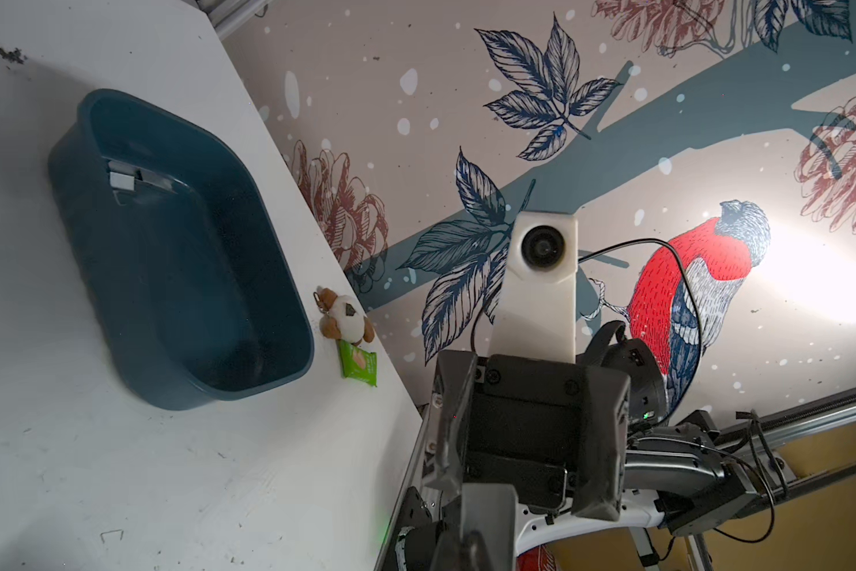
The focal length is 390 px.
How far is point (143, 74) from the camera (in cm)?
41.9
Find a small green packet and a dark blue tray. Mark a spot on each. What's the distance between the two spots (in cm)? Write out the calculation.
Small green packet: at (359, 360), depth ≈ 58.8 cm
Dark blue tray: at (198, 305), depth ≈ 37.4 cm
Gap in the image plane ≈ 12.1 cm
Depth gap = 58.8 − 37.4 = 21.4 cm
Total distance = √(gap in the image plane² + depth gap²) = √(12.1² + 21.4²) = 24.6 cm
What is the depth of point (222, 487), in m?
0.33
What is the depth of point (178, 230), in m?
0.38
